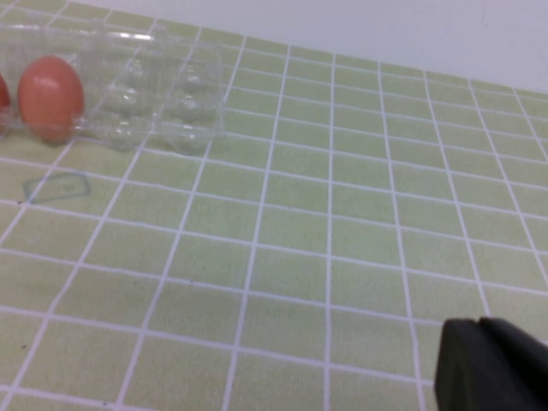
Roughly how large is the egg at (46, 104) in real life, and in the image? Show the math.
True size ≈ 5.0 cm
Endpoints: (27, 124), (77, 73)
Size in pixels = √((77 - 27)² + (124 - 73)²) = 71 px
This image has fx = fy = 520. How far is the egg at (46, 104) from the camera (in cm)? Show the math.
Distance = focal length · true size / size in pixels = 520 · 5.0 / 71 = 36.6 cm
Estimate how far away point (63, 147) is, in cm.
37.1
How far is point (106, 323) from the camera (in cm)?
27.2
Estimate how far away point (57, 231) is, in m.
0.313
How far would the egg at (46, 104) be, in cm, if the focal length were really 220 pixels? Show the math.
Distance = focal length · true size / size in pixels = 220 · 5.0 / 71 = 15.5 cm
